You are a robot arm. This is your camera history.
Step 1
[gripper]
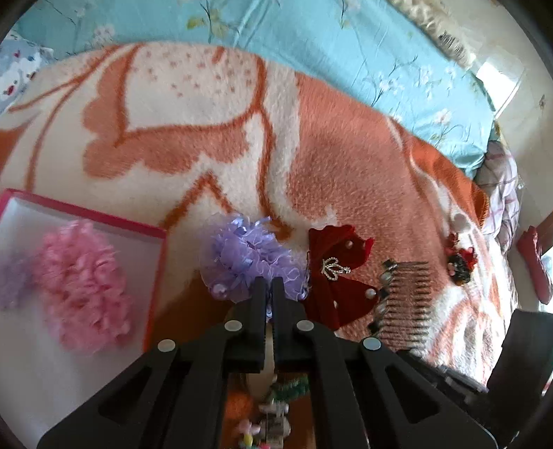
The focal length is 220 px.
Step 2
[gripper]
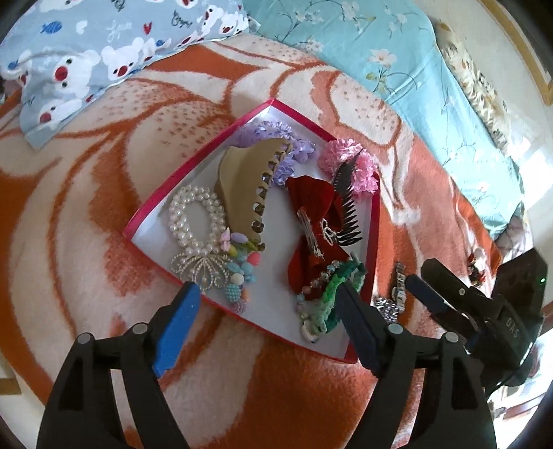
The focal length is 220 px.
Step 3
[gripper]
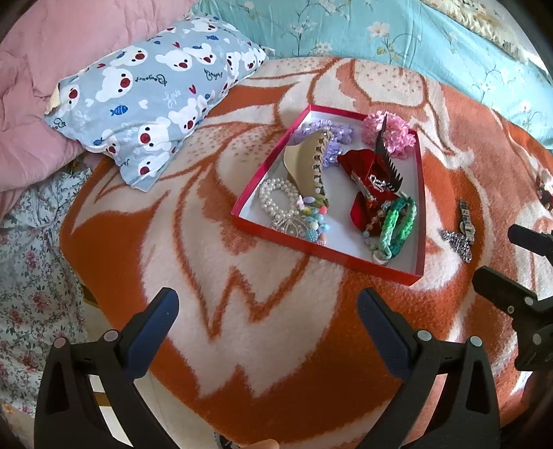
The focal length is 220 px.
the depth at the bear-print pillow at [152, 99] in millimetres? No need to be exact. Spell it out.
Two hundred eighty-four millimetres
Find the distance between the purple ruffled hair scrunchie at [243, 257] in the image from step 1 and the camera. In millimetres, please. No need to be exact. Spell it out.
One hundred thirty-five millimetres
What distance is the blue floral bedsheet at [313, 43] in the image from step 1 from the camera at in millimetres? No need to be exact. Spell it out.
Two hundred fifty-two millimetres
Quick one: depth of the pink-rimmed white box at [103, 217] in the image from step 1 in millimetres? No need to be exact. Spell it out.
One hundred twenty-seven millimetres
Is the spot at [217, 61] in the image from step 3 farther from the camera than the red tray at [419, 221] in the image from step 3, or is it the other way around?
The spot at [217, 61] in the image from step 3
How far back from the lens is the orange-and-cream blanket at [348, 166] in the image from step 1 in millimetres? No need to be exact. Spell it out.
Two hundred eighty-six millimetres
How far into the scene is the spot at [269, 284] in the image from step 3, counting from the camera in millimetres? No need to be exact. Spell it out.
Two hundred six millimetres
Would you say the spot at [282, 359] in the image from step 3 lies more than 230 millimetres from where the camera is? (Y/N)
N
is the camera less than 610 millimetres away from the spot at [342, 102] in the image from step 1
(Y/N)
Y
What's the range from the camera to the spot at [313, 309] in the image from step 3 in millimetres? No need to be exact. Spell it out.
One hundred ninety millimetres
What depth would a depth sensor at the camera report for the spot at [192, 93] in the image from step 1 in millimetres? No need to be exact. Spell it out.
Two hundred thirty-two millimetres
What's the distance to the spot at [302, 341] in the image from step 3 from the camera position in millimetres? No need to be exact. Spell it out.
One hundred seventy-five millimetres
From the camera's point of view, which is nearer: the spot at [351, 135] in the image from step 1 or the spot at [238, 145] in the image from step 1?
The spot at [238, 145] in the image from step 1
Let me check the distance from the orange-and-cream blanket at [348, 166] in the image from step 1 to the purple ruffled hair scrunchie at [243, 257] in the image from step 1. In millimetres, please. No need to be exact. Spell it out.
Two hundred twenty millimetres
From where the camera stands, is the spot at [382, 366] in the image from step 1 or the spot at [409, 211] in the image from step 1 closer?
The spot at [382, 366] in the image from step 1
